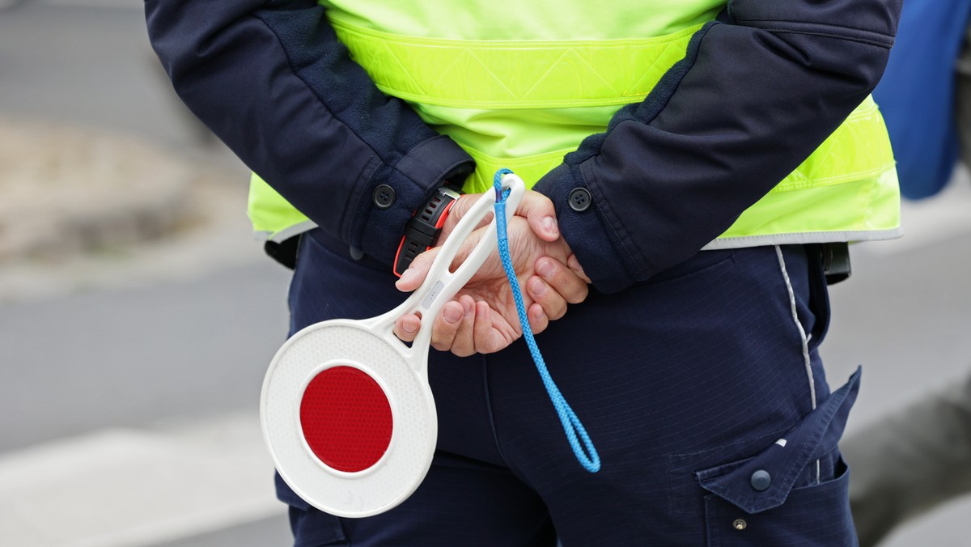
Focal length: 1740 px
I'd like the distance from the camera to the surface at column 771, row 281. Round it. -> Roughly 53 inches from the viewpoint.
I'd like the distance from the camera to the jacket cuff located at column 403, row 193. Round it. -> Roughly 52 inches from the viewpoint.
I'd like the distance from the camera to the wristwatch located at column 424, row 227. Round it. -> Roughly 52 inches from the viewpoint.
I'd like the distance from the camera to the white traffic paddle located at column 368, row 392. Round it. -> Roughly 51 inches from the viewpoint.
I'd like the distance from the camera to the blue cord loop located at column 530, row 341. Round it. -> Roughly 49 inches from the viewpoint.
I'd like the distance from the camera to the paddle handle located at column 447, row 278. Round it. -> Roughly 50 inches from the viewpoint.
